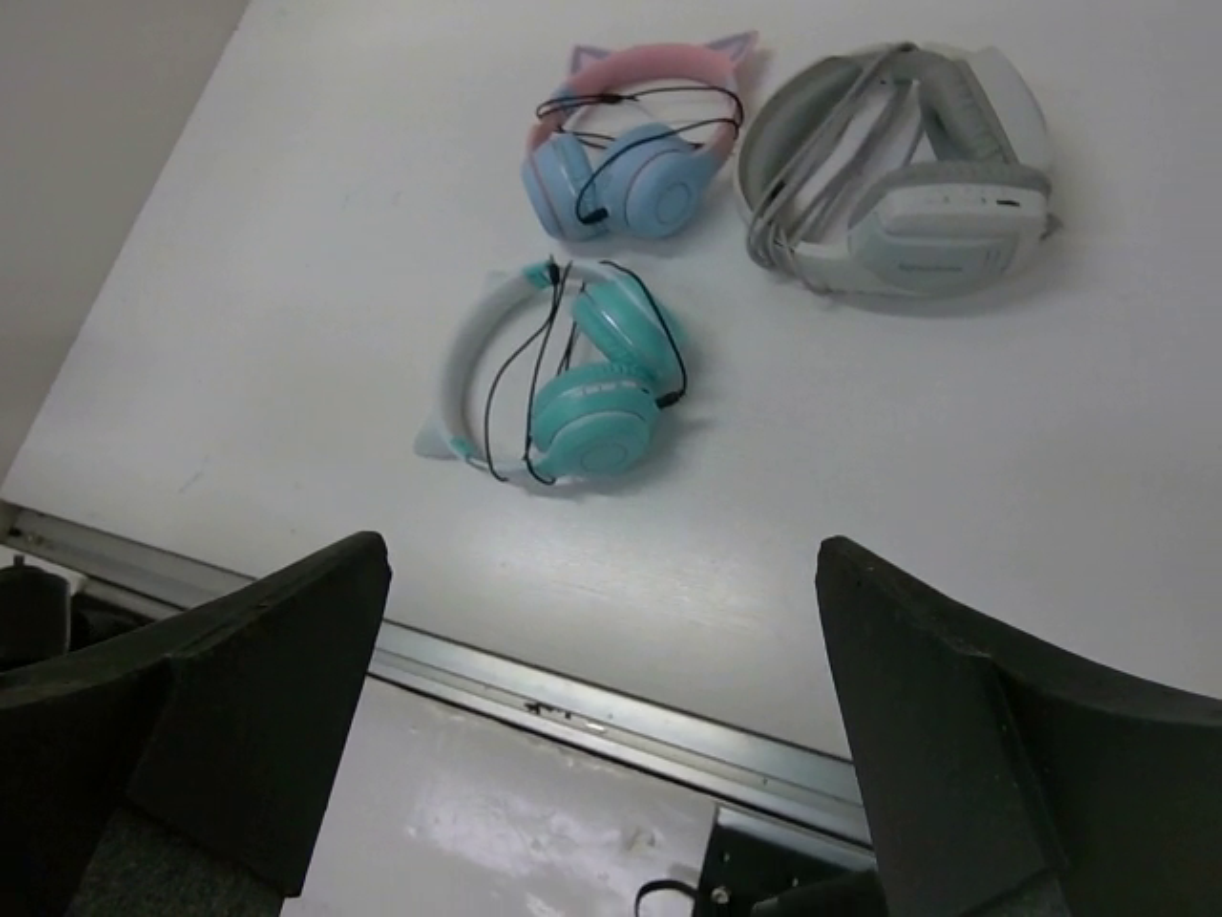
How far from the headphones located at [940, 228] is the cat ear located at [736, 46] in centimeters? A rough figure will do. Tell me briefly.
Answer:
Roughly 28 centimeters in a straight line.
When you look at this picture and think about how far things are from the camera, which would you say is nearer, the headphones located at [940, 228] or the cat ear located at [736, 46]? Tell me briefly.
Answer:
the headphones
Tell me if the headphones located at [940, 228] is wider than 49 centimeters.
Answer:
No
